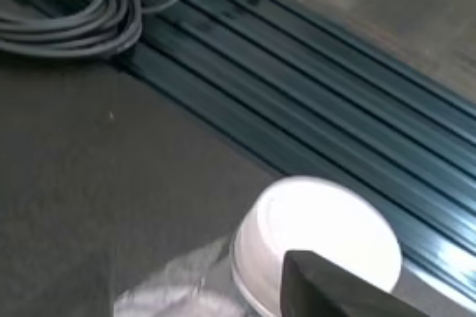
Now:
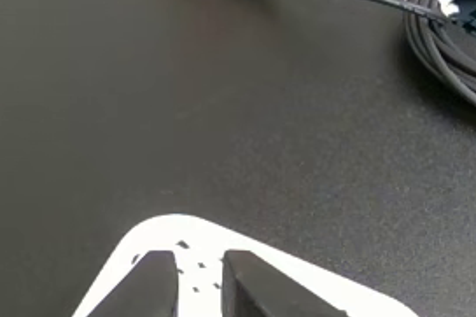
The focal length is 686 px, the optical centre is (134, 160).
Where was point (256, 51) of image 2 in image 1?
out of view
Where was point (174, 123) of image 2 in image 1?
out of view
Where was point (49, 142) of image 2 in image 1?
out of view
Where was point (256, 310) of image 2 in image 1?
on the gripper
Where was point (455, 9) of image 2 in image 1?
out of view
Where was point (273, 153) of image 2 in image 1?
out of view
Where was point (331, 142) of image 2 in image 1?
out of view
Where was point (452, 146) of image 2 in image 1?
out of view
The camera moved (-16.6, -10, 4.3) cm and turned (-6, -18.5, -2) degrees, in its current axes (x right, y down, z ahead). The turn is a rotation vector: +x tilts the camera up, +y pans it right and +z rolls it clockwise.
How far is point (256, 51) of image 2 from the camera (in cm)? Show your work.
In image 1: out of view, so can't triangulate
Depth ≈ 45.5 cm
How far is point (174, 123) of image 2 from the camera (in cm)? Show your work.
In image 1: out of view, so can't triangulate
Depth ≈ 40.9 cm
